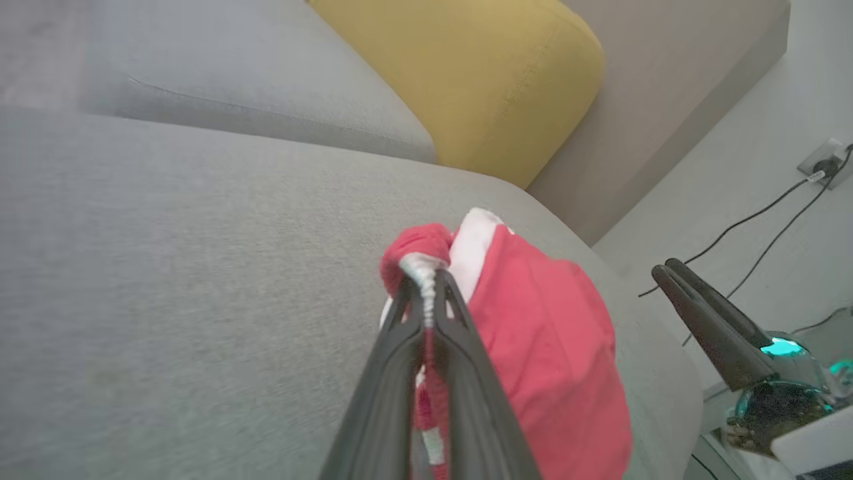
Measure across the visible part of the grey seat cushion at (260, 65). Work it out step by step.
Real size ≈ 52.5 cm
Edges: (92, 40), (385, 84)
Size in the image = √((385 - 92)² + (84 - 40)²) = 296 px
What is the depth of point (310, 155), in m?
0.355
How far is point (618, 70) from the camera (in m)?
0.749
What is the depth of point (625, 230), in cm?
96.5
